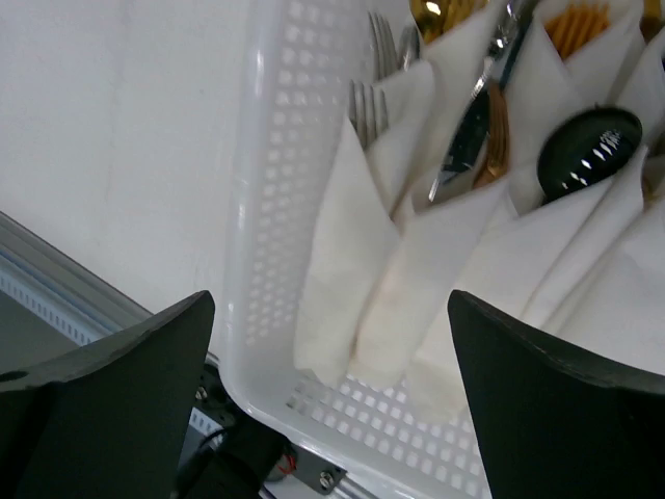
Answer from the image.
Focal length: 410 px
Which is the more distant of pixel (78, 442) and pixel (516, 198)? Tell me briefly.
Pixel (516, 198) is farther.
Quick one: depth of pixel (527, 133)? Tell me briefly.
23.6 centimeters from the camera.
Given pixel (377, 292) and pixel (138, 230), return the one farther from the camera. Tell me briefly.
It would be pixel (138, 230).
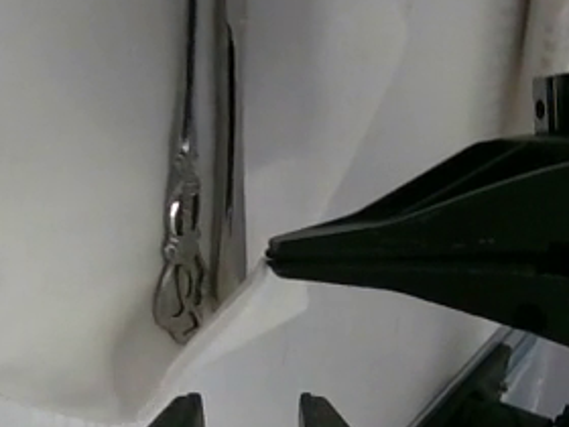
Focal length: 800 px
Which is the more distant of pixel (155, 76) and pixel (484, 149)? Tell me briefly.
Pixel (484, 149) is farther.
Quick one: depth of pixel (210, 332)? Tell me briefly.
27.2 centimeters from the camera.
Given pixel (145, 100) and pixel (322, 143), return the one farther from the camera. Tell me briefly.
It would be pixel (322, 143).
